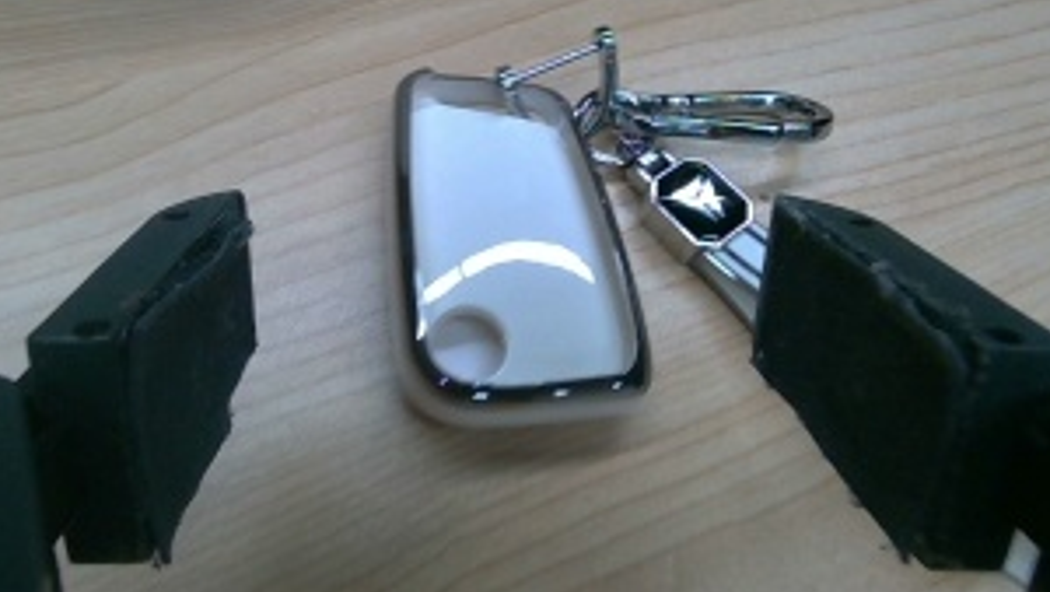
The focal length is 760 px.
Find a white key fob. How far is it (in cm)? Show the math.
Location: (519, 331)
Edges: (397, 248), (621, 248)
Size in the image = 621 − 397 = 224 px
Real size ≈ 3.9 cm
Distance from the camera = focal length × real size / size in the image = 760 × 3.9 / 224 = 13.2 cm
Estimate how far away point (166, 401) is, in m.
0.071
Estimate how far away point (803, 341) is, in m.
0.086
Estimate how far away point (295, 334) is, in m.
0.134
